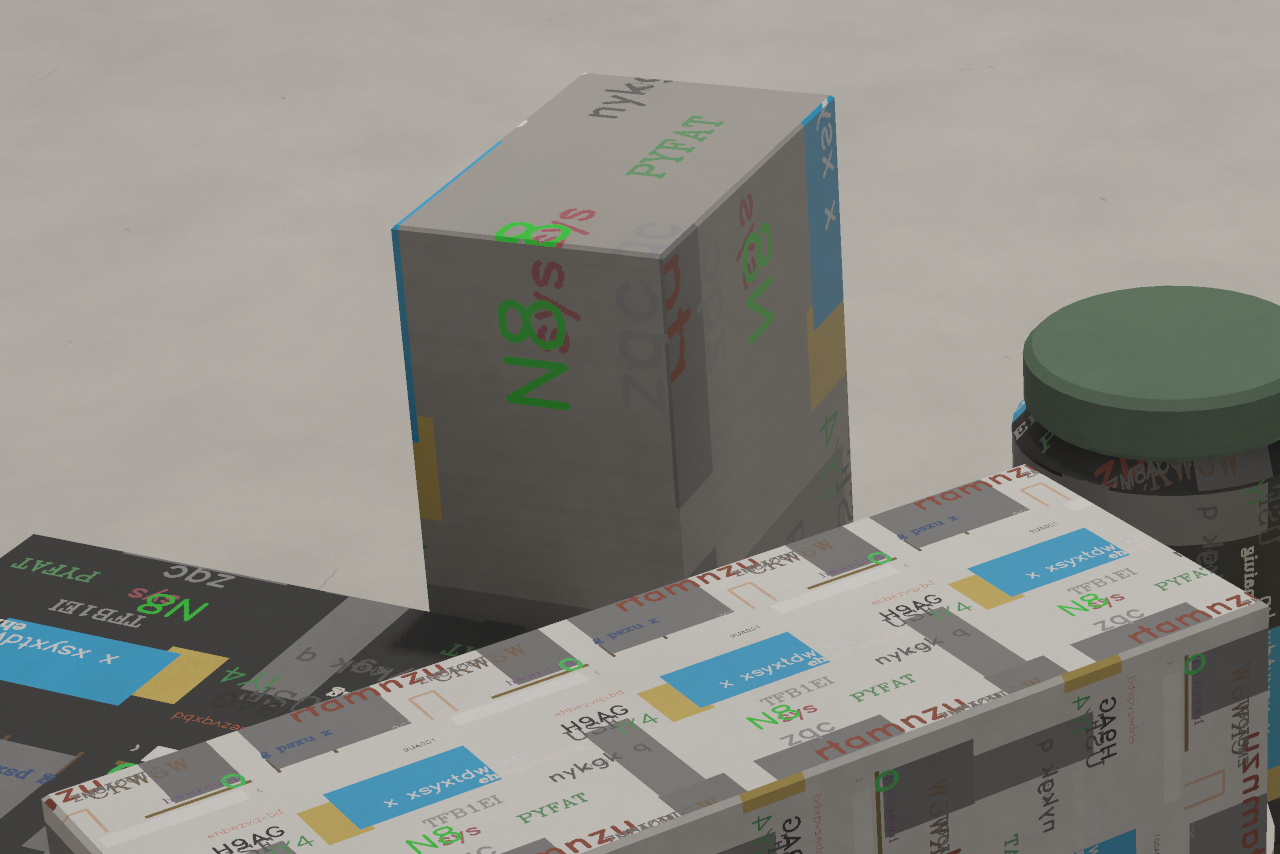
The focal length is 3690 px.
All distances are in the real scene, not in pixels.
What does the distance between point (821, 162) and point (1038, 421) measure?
7.8 centimetres

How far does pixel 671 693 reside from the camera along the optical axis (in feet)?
1.684

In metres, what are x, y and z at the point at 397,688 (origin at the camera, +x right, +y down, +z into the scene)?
(-0.034, 0.037, 0.520)

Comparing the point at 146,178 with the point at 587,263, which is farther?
the point at 146,178

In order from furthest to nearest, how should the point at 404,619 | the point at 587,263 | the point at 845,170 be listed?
the point at 845,170, the point at 404,619, the point at 587,263

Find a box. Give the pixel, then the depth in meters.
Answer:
(626, 347), 0.774 meters

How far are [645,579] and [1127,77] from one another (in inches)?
22.72

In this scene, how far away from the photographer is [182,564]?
852mm

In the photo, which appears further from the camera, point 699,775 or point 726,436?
point 726,436

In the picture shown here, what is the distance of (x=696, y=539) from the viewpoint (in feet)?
2.614

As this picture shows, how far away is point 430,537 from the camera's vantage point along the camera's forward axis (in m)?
0.817

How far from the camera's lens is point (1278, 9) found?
4.527ft

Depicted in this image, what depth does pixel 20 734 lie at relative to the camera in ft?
2.576

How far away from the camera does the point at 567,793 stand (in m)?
0.491

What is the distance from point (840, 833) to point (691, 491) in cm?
29.6

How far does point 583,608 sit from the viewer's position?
0.808 meters

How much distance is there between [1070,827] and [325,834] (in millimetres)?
108

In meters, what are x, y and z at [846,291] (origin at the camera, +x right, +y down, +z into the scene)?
(0.065, -0.043, 1.166)
